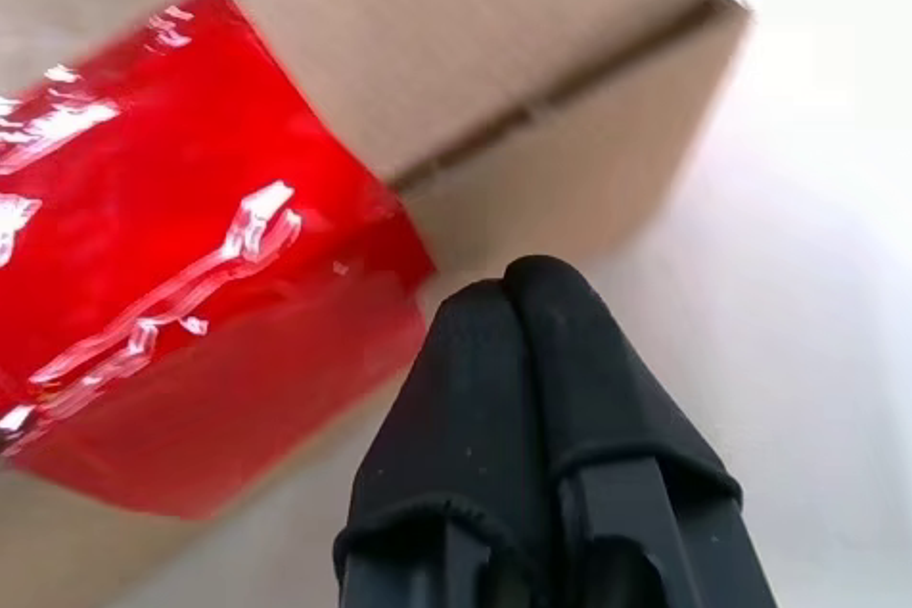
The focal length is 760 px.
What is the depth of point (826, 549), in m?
0.116
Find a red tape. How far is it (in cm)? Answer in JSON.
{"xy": [173, 277], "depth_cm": 7.8}
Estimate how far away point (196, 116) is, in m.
0.087
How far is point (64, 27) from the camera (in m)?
0.098
